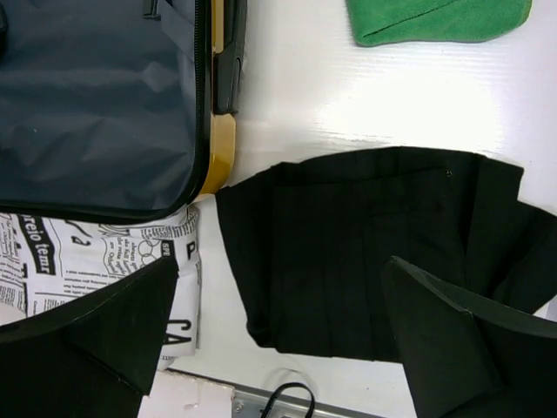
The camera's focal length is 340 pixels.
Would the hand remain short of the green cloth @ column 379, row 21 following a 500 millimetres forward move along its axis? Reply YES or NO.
NO.
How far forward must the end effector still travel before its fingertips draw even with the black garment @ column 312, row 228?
12.4 centimetres.
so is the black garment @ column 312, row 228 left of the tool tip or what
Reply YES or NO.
NO.
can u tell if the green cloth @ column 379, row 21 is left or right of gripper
Right.
